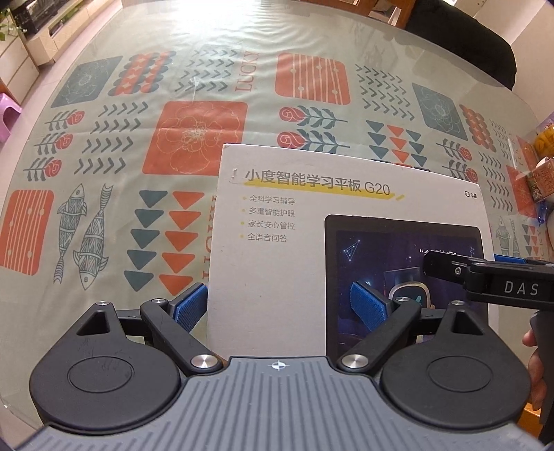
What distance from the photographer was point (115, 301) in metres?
0.19

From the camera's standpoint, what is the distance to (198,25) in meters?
0.32

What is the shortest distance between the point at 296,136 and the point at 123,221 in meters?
0.20

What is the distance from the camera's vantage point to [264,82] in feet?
0.96

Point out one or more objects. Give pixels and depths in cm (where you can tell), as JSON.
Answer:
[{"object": "dark-draped chair", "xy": [460, 41], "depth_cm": 46.4}, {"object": "large flat white tablet box", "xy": [304, 243], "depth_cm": 15.2}, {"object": "bowl", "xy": [550, 236]}, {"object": "round glass-topped table", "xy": [193, 132]}, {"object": "purple stool", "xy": [7, 111]}]

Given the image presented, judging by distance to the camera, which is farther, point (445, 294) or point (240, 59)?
point (240, 59)

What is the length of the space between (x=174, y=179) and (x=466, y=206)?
0.900 feet

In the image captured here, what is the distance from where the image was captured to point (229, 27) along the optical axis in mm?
328

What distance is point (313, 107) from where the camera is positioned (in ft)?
0.95

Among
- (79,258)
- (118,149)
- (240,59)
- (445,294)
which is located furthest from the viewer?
(240,59)

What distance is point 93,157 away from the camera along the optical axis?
0.23 m

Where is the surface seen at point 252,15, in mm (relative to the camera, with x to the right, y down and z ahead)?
(-49, -370, 349)

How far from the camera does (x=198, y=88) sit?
27.6 centimetres

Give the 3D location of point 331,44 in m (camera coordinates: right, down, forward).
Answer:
(0.085, -0.295, 0.346)

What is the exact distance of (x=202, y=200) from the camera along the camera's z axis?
0.23 m

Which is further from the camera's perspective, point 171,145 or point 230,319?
point 171,145

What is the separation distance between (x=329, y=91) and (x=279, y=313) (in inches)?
11.27

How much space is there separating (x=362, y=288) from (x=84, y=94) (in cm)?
41.0
